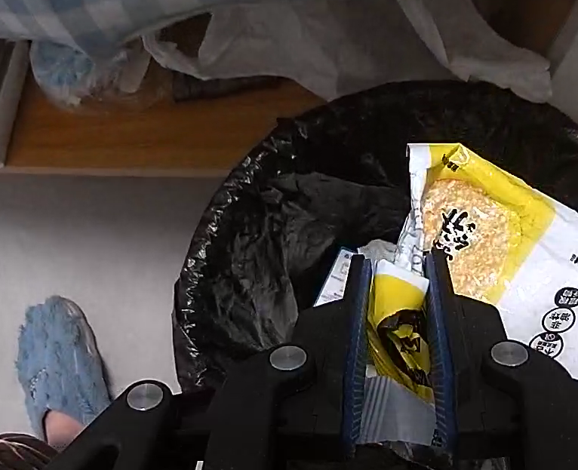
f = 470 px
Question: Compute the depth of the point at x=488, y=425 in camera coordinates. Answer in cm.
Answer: Approximately 6.4 cm

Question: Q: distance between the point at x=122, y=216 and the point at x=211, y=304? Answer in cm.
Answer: Approximately 33.8 cm

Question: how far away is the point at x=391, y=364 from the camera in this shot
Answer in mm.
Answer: Approximately 106 mm

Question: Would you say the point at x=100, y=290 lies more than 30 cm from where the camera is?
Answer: Yes

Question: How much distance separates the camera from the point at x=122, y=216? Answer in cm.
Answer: Approximately 54.4 cm

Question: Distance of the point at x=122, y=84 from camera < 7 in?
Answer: No

